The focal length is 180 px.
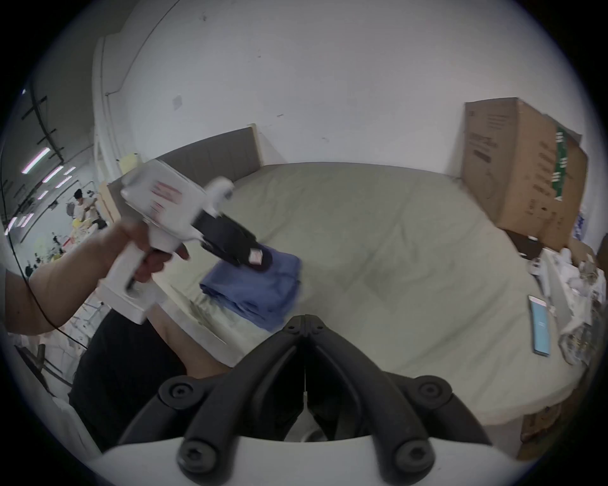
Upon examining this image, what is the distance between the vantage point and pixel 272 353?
7.0 cm

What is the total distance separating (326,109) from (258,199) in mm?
813

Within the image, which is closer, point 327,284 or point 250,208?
point 327,284

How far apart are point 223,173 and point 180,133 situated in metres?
1.45

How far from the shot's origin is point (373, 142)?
3.266ft

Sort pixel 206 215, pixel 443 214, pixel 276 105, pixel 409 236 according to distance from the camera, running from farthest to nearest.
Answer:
pixel 276 105, pixel 443 214, pixel 409 236, pixel 206 215

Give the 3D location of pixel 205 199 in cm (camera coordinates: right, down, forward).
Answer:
(-12.6, -5.6, 20.4)

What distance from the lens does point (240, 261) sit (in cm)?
23.0

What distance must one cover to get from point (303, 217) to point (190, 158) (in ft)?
2.76

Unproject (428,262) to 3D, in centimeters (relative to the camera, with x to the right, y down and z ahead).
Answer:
(29.5, 4.6, 35.9)

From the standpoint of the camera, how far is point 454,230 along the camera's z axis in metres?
0.43

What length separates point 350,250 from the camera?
17.11 inches

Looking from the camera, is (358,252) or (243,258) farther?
(358,252)

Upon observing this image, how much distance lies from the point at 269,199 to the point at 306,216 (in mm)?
247

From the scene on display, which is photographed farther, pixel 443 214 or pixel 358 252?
pixel 443 214

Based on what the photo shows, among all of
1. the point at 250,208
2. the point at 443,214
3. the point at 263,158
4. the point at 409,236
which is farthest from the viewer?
the point at 263,158

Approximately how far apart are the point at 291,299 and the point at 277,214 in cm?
38.3

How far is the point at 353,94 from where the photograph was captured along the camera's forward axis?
33.53 inches

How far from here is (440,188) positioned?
2.255 ft

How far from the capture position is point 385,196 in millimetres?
656

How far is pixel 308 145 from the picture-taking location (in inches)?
47.64

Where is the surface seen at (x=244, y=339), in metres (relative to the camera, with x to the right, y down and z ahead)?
(-0.108, 0.177, 0.288)

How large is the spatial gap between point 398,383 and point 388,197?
0.70 m
